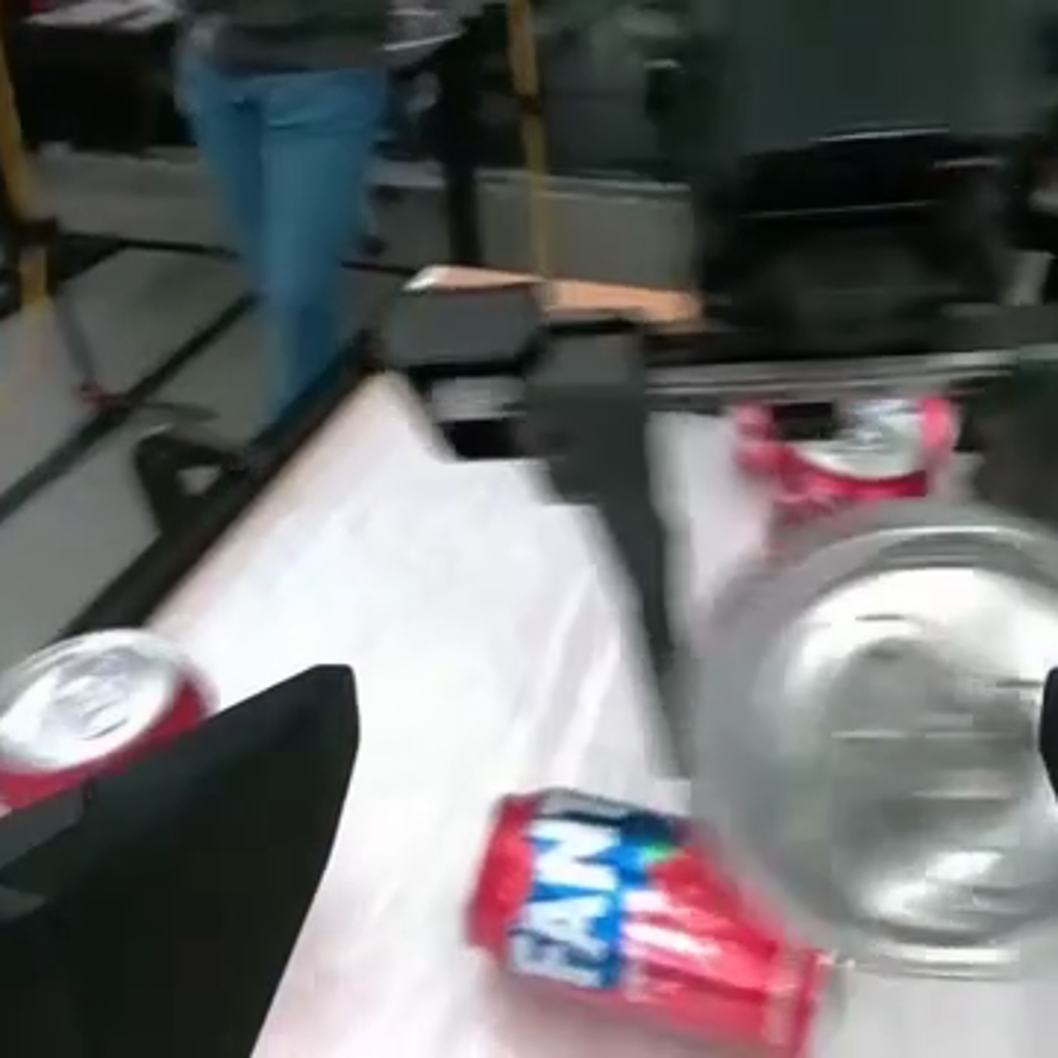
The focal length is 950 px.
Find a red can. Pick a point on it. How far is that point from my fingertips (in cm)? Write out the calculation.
Where the fingertips would meet: at (693, 704), depth ~ 11.0 cm
Red can: at (606, 915), depth ~ 29.5 cm
Ahead = object depth - fingertip depth = 29.5 - 11.0 = 18.5 cm
Right of the fingertips ~ -0.9 cm
Down from the fingertips ~ 9.8 cm
Total distance = sqrt(ahead**2 + right**2 + down**2) = sqrt(18.5**2 + (-0.9)**2 + 9.8**2) = 21.0 cm
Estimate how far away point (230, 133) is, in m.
1.593
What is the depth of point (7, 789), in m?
0.267
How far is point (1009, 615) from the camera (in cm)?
12.2
